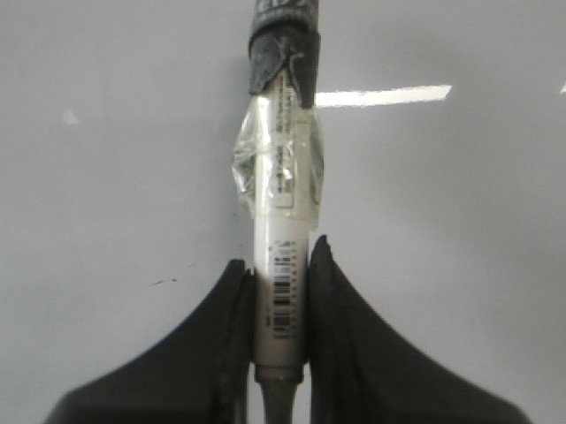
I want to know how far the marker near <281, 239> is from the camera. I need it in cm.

11.0

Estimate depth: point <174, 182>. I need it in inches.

6.7

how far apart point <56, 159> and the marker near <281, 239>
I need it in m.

0.106

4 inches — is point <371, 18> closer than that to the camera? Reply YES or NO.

NO

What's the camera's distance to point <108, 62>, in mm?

163

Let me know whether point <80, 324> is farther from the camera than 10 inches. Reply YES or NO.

NO

